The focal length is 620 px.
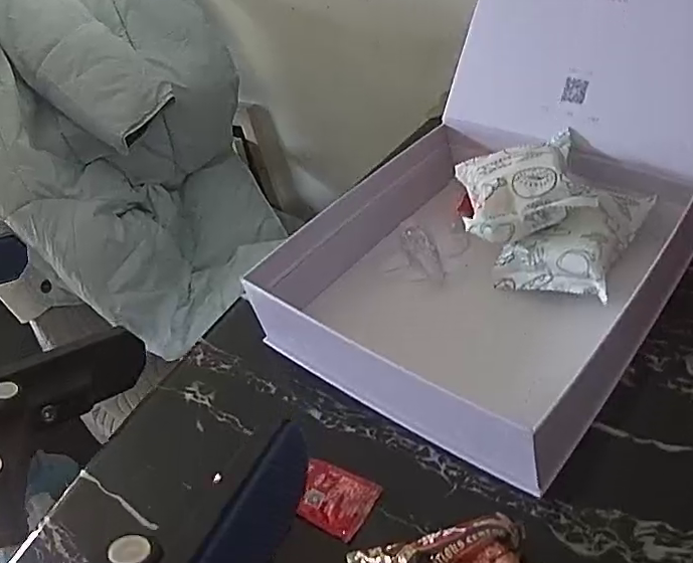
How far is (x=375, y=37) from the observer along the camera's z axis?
77.7 centimetres

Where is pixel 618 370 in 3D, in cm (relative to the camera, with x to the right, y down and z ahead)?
(15.5, 5.3, 33.0)

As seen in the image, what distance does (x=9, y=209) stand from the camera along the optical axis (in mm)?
729

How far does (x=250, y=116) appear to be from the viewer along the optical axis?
3.395ft

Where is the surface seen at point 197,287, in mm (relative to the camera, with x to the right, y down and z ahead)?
(-224, 10, 905)

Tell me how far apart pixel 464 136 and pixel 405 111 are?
1.149 feet

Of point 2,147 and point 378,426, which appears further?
point 2,147

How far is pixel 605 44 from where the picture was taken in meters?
0.40

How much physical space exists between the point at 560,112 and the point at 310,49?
532mm

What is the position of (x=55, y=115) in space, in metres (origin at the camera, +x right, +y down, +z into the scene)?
(-0.433, -0.224, 0.802)

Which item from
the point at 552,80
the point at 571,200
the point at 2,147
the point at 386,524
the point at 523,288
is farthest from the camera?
the point at 2,147

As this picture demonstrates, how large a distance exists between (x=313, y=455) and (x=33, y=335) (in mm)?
717

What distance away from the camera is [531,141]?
0.45 m

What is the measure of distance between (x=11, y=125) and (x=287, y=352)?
56.7cm

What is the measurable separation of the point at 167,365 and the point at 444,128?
55.5cm

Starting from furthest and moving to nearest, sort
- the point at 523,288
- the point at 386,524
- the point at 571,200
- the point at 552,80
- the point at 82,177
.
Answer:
the point at 82,177 > the point at 552,80 > the point at 523,288 > the point at 571,200 > the point at 386,524

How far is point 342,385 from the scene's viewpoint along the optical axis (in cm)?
39.0

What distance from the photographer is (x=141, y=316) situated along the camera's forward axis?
0.81 m

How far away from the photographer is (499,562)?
0.779 feet

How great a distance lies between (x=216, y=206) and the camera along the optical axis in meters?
0.99

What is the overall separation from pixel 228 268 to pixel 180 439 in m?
0.50

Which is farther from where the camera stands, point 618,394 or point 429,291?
point 429,291
